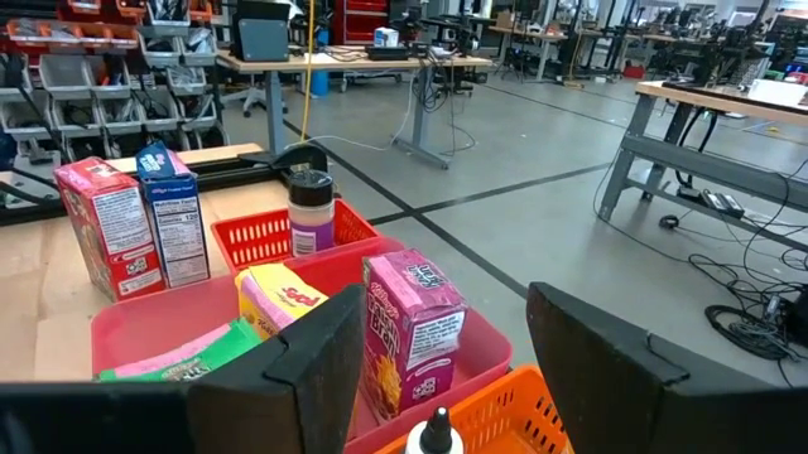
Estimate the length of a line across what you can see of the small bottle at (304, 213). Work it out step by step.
Physical size ~ 4.4 cm
Opposite edges: (289, 213), (333, 213)
Size in pixels = 333 - 289 = 44 px
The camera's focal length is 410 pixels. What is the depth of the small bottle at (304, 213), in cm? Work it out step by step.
Depth = focal length * physical size / size in pixels = 410 * 4.4 / 44 = 41.0 cm
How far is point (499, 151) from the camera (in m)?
3.512
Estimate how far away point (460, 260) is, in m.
2.026
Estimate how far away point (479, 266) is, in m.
1.996
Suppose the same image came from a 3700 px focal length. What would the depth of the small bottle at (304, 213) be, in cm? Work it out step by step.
Depth = focal length * physical size / size in pixels = 3700 * 4.4 / 44 = 370.0 cm
